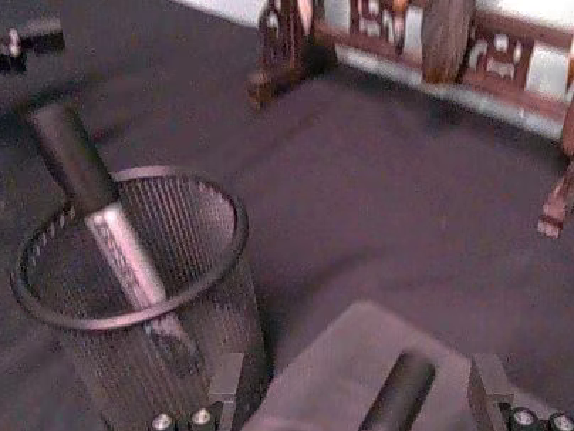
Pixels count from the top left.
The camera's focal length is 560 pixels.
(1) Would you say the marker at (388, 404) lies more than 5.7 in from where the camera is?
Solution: yes
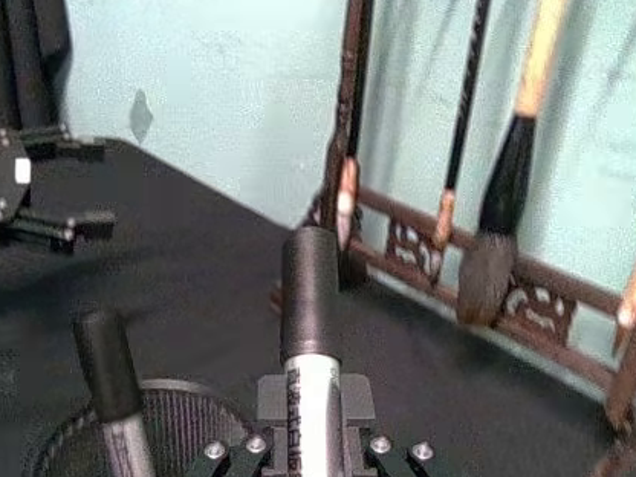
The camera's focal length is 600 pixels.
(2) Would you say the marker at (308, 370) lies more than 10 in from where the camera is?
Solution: no
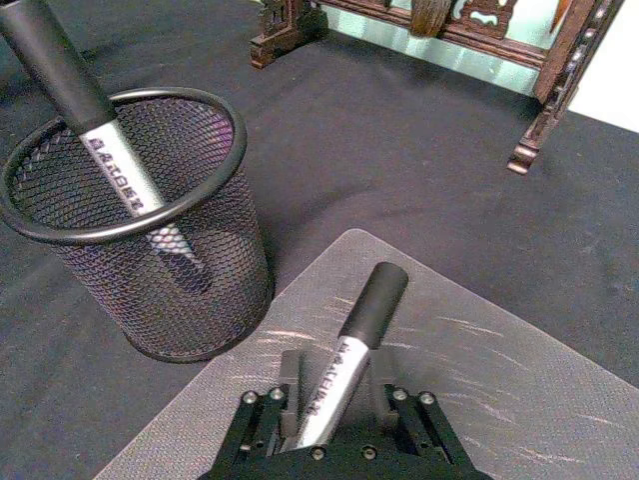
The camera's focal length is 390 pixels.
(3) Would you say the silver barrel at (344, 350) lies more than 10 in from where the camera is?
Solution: no
